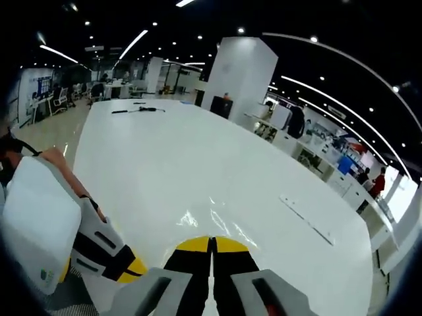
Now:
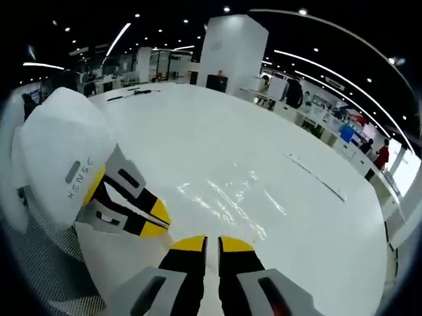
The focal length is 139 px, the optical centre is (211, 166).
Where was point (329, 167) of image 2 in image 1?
[322, 208]
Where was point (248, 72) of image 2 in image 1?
[254, 96]
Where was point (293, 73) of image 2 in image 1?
[296, 100]
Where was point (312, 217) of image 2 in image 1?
[295, 264]
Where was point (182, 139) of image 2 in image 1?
[181, 177]
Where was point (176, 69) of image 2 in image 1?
[183, 84]
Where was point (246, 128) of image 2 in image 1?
[245, 165]
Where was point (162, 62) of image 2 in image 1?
[171, 75]
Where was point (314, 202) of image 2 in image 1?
[300, 248]
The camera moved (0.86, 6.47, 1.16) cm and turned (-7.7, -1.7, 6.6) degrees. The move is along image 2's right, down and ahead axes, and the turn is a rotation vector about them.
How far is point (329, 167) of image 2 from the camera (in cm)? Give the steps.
Match in image 1: (322, 208)
Lens distortion: too large to triangulate
Depth by eye ≈ 45.5 cm
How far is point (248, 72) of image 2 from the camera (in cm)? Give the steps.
Match in image 1: (254, 96)
Lens distortion: too large to triangulate
Depth by eye ≈ 228.0 cm
